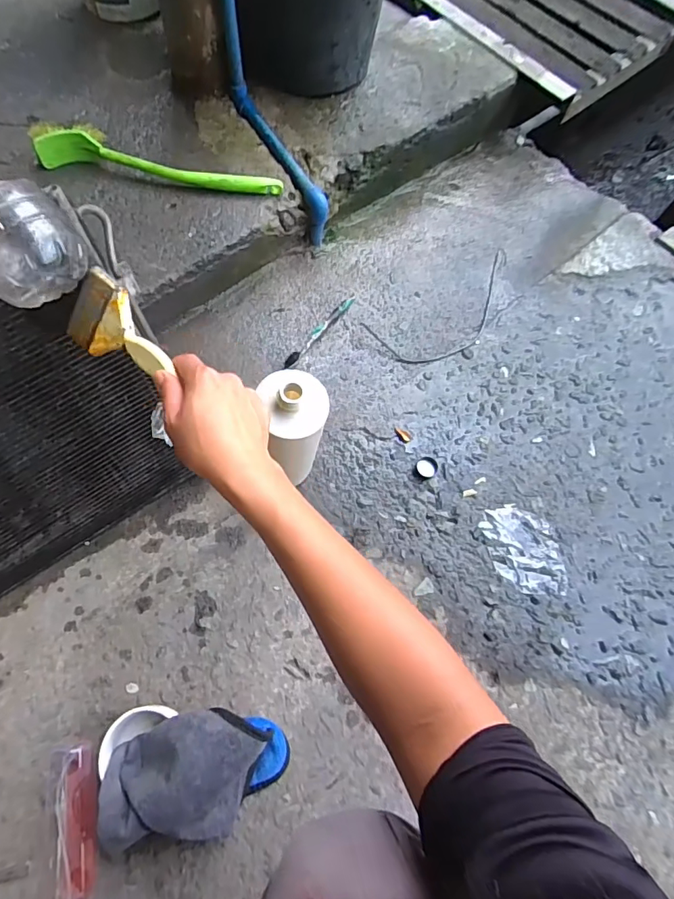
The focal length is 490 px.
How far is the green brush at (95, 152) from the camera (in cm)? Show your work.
Edge pixels: (33, 148), (281, 180)
Real size across the view: about 37.7 cm
Size in the image = sqrt((281 - 33)^2 + (180 - 148)^2) = 250 px
Distance from the camera = focal length * real size / size in the image = 490 * 37.7 / 250 = 73.9 cm
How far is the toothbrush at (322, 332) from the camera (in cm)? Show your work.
Edge pixels: (354, 297), (283, 368)
Real size across the view: about 15.7 cm
Size in the image = sqrt((354 - 283)^2 + (368 - 297)^2) = 100 px
Distance from the camera = focal length * real size / size in the image = 490 * 15.7 / 100 = 76.9 cm
